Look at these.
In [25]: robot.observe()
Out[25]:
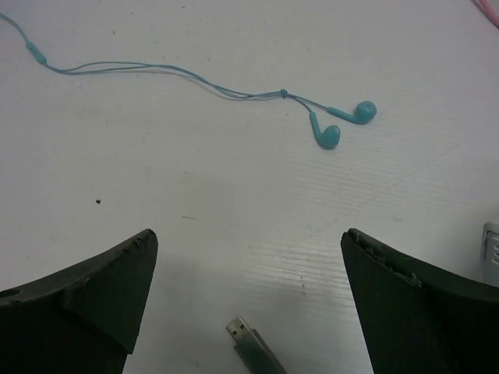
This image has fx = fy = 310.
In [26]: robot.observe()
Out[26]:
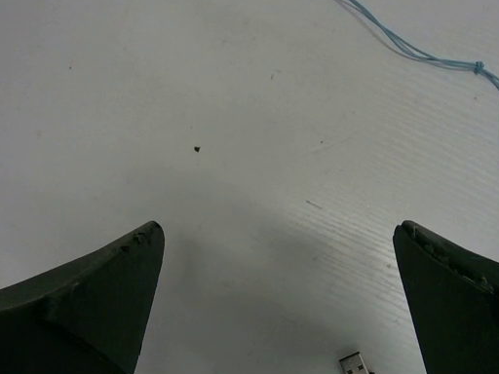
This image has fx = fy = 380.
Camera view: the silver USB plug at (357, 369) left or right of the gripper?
Confirmed: right.

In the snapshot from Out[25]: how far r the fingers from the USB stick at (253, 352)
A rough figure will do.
About 89 millimetres.

